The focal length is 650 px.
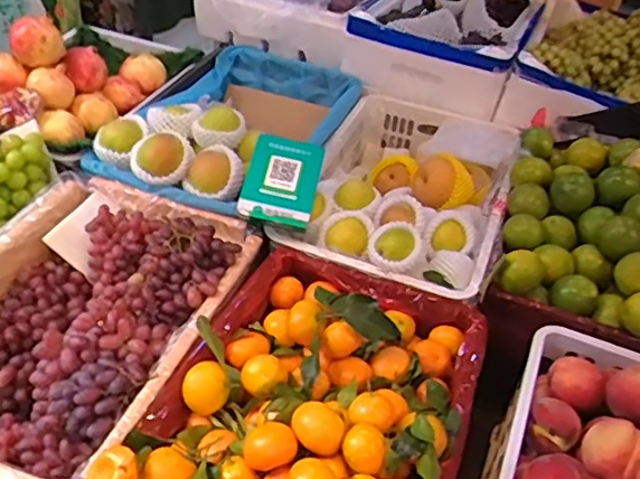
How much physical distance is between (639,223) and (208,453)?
712 millimetres

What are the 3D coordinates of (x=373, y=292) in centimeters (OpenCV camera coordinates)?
(7.8, 7.8, 95.3)

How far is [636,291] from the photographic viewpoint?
3.052ft

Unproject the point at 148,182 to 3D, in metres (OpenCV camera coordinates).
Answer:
(-0.275, -0.090, 1.033)

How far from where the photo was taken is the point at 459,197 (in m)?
1.205

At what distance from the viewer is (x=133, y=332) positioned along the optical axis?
0.848 meters

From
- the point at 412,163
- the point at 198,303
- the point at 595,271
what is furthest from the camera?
the point at 412,163

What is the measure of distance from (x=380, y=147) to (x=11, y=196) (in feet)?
2.475

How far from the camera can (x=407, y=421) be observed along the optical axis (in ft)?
2.457

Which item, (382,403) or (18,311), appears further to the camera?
(18,311)

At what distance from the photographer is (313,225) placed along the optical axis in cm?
99.7

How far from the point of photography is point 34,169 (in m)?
1.036

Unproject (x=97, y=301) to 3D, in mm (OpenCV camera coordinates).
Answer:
(-310, 87, 900)

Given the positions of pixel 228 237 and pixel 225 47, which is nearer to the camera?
pixel 228 237

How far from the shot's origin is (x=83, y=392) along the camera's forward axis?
76.5 centimetres

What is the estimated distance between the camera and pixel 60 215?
101.3 centimetres

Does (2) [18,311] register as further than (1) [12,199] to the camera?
No

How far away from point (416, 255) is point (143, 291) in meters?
0.394

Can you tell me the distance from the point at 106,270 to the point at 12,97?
15.41 inches

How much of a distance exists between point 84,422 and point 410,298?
462 mm

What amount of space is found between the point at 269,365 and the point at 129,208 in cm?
40.8

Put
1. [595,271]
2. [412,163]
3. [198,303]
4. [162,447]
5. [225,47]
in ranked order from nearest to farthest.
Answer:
[162,447] < [198,303] < [595,271] < [412,163] < [225,47]

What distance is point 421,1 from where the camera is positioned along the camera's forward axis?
1.498 m
